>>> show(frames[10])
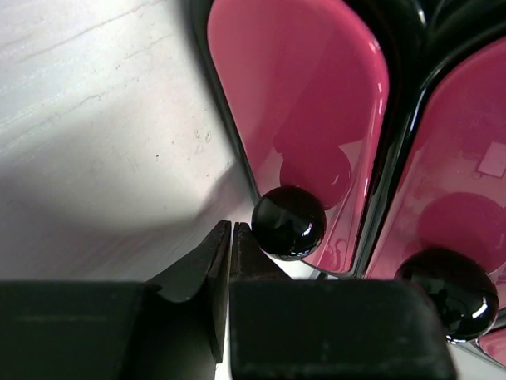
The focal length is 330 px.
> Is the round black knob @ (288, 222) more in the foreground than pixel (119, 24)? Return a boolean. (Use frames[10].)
false
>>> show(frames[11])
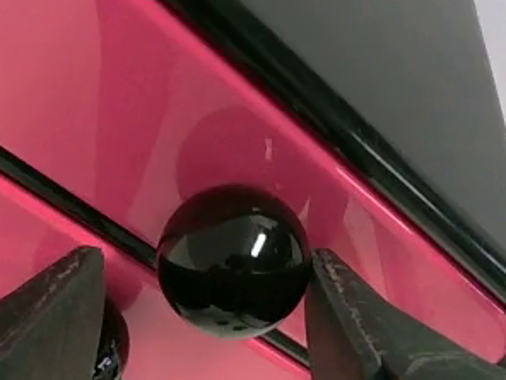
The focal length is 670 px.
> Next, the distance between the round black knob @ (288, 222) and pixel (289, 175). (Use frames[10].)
About 0.7 in.
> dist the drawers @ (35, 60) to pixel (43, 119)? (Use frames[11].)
Straight line: 0.5 in.
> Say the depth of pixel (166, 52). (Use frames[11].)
Maybe 4.5 in.
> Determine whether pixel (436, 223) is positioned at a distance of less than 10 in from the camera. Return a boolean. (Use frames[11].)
true
